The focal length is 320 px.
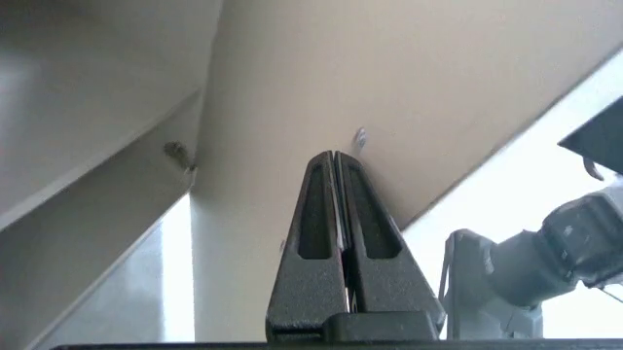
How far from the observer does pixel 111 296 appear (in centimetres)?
62.8

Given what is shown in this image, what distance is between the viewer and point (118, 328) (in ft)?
1.98
